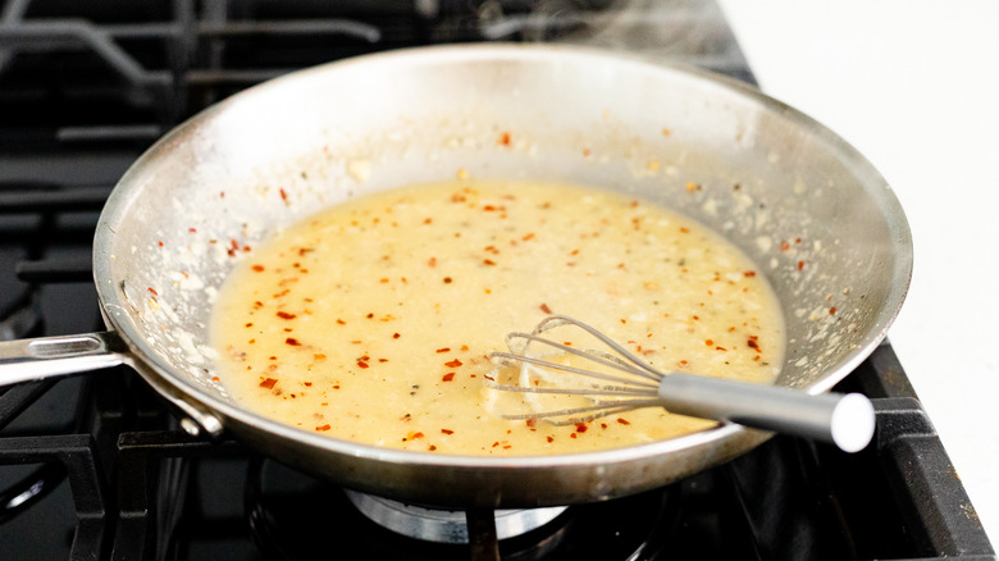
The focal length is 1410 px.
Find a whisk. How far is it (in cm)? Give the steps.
Position in the image: (669, 392)
Endpoints: (492, 357), (872, 427)
Span in pixels = sqrt((872 - 492)^2 + (427 - 357)^2) = 386 px
Actual span: about 12.0 cm
Depth = focal length * actual span / span in pixels = 1410 * 12.0 / 386 = 43.8 cm
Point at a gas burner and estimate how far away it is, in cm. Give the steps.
Position in the image: (446, 518)
Endpoints: (351, 502), (561, 512)
Span in pixels = sqrt((561 - 351)^2 + (512 - 502)^2) = 210 px
Actual span: about 7.6 cm
Depth = focal length * actual span / span in pixels = 1410 * 7.6 / 210 = 51.0 cm
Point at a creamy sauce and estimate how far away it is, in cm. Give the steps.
Position in the image: (457, 296)
Endpoints: (211, 331), (772, 296)
Span in pixels = sqrt((772 - 211)^2 + (331 - 296)^2) = 562 px
Actual span: about 24.4 cm
Depth = focal length * actual span / span in pixels = 1410 * 24.4 / 562 = 61.2 cm
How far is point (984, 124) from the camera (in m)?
0.649
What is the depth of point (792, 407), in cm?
41.8
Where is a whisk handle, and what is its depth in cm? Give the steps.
Position in the image: (774, 409)
Endpoints: (658, 391), (874, 427)
Span in pixels = sqrt((874 - 658)^2 + (427 - 391)^2) = 219 px
Actual span: about 6.5 cm
Depth = focal length * actual span / span in pixels = 1410 * 6.5 / 219 = 41.8 cm
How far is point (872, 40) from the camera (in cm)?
74.1
